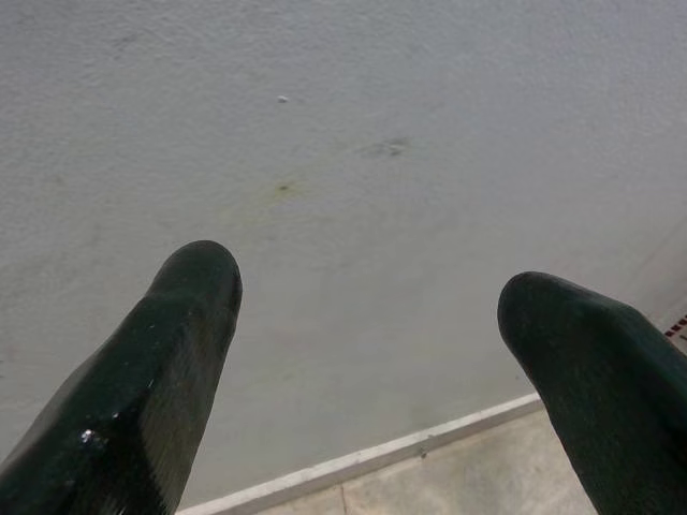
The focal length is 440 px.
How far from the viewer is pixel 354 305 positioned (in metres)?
0.410

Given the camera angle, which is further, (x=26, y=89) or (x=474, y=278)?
(x=474, y=278)

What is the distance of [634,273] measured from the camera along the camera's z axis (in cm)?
64.1

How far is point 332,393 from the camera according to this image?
53.7 cm

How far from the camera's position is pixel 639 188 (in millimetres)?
455

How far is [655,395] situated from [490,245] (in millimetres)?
374

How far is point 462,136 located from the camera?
306mm

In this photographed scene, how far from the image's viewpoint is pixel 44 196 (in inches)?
8.87

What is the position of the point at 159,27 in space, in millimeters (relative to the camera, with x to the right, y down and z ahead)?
(-83, -101, 189)

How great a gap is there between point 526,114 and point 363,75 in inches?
5.48

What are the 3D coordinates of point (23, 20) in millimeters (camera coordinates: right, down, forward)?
(-128, -93, 171)

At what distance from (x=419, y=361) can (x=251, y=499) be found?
39.0 centimetres

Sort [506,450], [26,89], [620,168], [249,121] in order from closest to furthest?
1. [26,89]
2. [249,121]
3. [620,168]
4. [506,450]

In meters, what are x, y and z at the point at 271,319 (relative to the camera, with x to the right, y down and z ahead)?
(-0.066, 0.053, 0.376)

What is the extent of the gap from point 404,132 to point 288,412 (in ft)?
1.254

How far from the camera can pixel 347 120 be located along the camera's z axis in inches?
10.26

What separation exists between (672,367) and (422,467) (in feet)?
3.036

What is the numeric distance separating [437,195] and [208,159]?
17.8 centimetres

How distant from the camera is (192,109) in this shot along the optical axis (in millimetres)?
221

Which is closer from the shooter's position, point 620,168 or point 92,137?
point 92,137

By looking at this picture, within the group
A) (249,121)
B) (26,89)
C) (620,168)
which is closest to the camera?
(26,89)

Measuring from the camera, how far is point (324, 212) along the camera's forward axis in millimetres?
310

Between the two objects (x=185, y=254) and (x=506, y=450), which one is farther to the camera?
(x=506, y=450)
